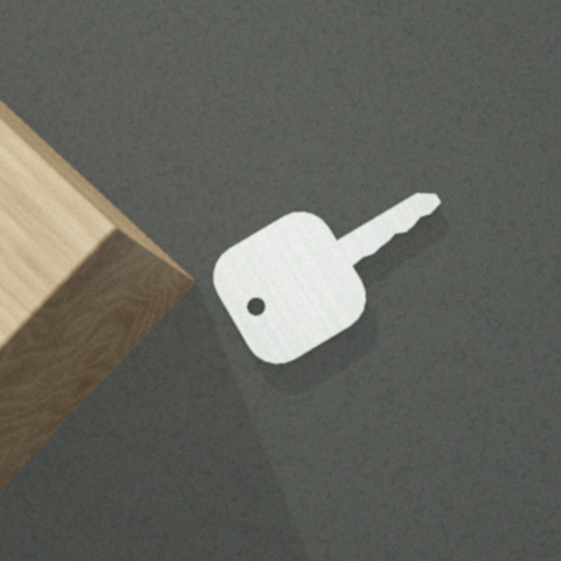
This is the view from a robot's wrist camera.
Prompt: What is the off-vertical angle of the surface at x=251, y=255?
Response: about 90 deg

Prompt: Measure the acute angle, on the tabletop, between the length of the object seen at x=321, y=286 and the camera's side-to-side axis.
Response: about 30 deg

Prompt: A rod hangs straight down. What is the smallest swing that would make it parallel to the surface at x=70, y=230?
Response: about 90 deg

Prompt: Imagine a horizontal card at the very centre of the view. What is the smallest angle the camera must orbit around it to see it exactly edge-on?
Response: about 81 deg

